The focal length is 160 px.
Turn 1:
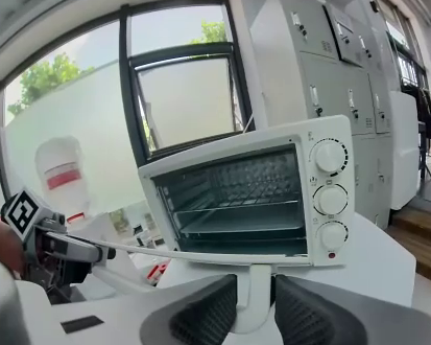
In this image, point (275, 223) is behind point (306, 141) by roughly 10.3 centimetres.
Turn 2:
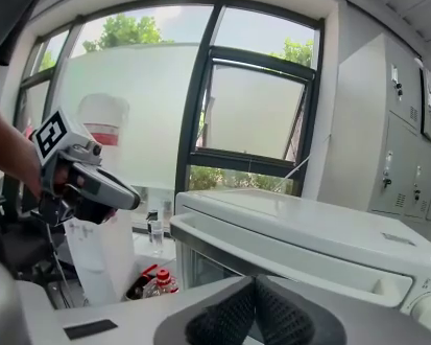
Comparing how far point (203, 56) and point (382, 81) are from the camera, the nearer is point (382, 81).
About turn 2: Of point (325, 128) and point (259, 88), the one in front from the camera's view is point (325, 128).
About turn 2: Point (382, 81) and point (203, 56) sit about 117.3 centimetres from each other.
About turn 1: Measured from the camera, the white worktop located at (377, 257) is 18.2 centimetres away.
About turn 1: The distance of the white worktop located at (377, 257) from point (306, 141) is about 29.0 centimetres.
